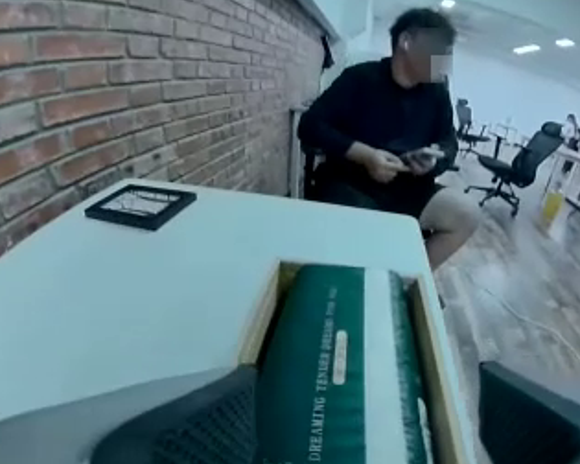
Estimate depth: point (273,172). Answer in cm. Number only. 178.1
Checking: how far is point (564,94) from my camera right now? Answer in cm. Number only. 283.8
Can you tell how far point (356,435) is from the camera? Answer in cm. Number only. 9.8
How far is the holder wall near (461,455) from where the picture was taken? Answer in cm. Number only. 8.2
